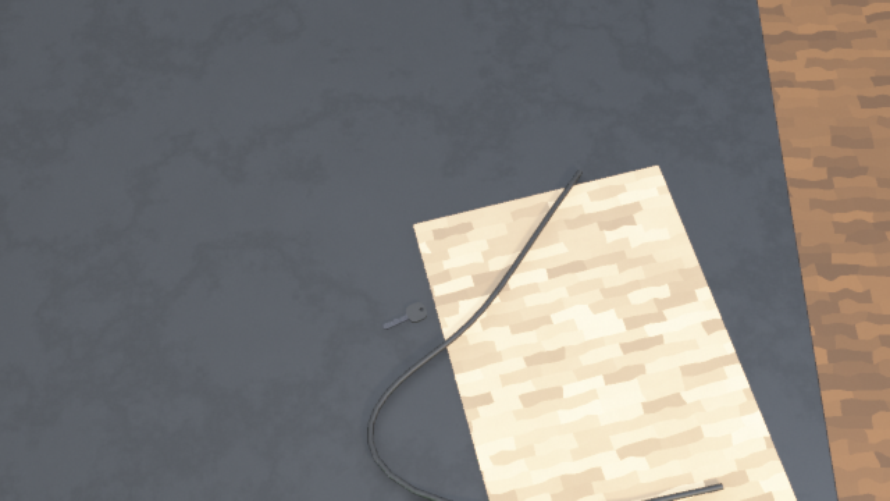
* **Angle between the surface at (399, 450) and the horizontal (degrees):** 0
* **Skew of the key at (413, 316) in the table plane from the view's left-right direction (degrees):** 26
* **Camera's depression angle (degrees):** 61
